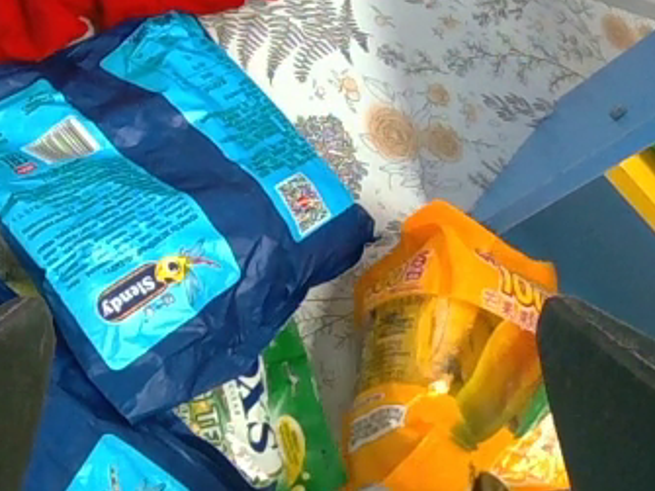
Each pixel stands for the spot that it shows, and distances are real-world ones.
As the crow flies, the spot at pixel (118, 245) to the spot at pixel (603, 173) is 24.3 cm.
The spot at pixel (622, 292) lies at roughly 48.3 cm from the camera.
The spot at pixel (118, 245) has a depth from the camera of 36.1 cm.
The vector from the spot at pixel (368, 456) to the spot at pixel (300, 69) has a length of 25.4 cm.
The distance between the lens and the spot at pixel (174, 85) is 42.8 cm.
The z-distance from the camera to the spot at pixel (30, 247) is 34.9 cm.
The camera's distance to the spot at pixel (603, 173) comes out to 42.9 cm.
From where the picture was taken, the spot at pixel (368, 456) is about 39.0 cm away.
